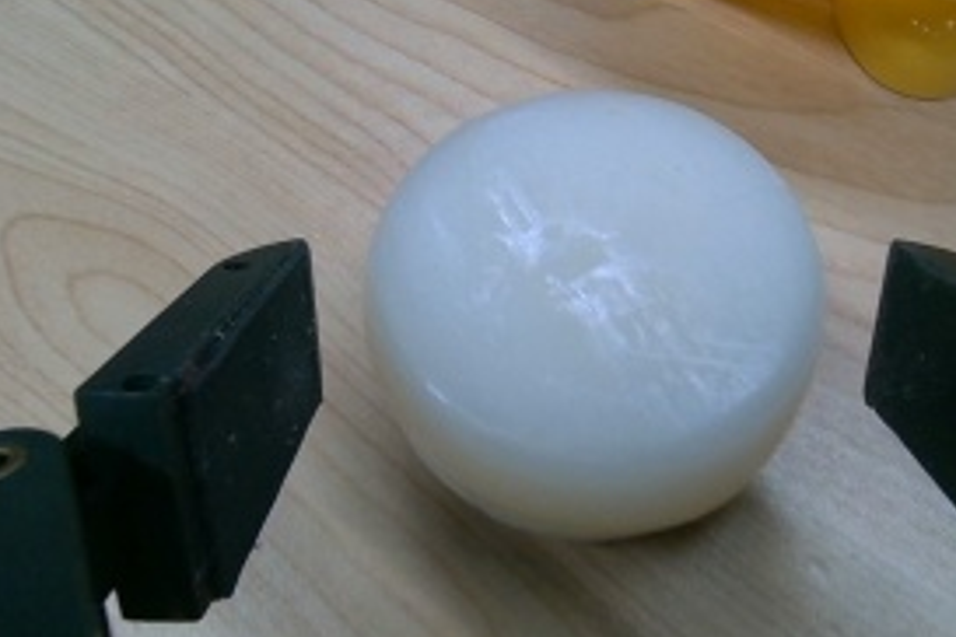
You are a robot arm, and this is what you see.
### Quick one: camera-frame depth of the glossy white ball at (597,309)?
Maybe 3.8 inches.

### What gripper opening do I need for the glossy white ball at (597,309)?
Approximately 2.4 inches.

